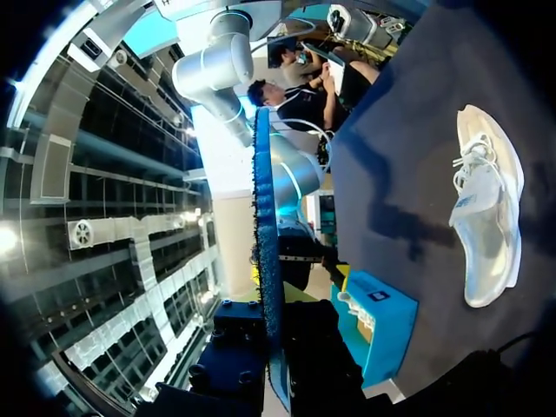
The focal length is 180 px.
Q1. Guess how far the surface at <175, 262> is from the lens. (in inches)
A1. 207.6 inches.

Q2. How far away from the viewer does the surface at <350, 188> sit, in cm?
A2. 76.3 centimeters.

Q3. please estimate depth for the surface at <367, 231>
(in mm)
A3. 626 millimeters.

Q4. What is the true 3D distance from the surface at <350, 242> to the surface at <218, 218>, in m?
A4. 1.931 meters.

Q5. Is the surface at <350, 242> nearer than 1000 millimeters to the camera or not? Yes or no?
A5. Yes.

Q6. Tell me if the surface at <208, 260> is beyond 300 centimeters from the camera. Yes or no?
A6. Yes.

